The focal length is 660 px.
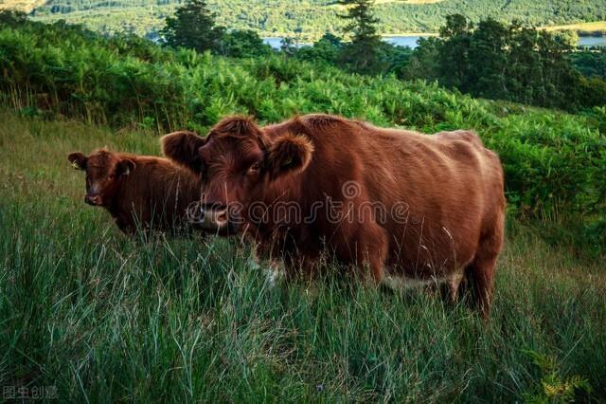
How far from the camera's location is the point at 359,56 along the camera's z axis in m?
42.1

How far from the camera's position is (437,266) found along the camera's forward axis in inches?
232

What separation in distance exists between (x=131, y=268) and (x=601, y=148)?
9503 millimetres

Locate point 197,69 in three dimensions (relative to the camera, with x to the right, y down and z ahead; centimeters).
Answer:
(-285, -357, 1784)

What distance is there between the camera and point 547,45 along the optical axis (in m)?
50.9

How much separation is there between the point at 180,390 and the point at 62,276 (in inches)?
68.3

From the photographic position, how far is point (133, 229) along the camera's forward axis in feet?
25.6

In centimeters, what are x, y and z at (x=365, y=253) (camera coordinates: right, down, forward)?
(49, 40, 514)

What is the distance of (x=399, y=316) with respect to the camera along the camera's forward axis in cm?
470

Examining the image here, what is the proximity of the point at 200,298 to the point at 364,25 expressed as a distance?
1642 inches

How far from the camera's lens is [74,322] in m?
3.60

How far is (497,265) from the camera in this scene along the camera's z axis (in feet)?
25.2

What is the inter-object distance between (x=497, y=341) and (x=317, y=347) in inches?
48.3

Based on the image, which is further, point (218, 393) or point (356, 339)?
point (356, 339)

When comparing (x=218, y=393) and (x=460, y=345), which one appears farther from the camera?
(x=460, y=345)

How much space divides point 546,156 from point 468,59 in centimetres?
3905

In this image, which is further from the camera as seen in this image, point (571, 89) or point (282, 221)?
point (571, 89)

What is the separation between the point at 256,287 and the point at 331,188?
1.03 m

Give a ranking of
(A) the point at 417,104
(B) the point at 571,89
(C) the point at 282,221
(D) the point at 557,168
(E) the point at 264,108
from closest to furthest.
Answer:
(C) the point at 282,221 → (D) the point at 557,168 → (E) the point at 264,108 → (A) the point at 417,104 → (B) the point at 571,89

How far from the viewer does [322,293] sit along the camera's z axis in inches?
184

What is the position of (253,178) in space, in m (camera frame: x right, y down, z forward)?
(-0.38, -0.18, 5.04)

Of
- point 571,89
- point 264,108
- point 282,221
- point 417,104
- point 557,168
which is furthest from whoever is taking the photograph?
point 571,89

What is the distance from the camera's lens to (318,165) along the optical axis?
17.4ft
